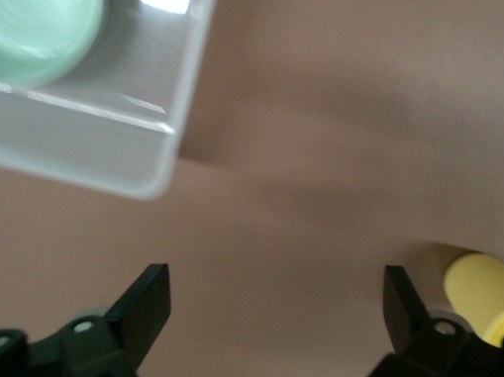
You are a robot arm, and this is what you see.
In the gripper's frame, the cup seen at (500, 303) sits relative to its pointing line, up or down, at 0.07 m down.
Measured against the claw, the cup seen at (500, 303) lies right.
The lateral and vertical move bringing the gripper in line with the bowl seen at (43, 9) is 0.17 m left and 0.15 m up.
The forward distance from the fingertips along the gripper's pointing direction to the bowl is 0.11 m.
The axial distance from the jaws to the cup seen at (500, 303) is 0.13 m.
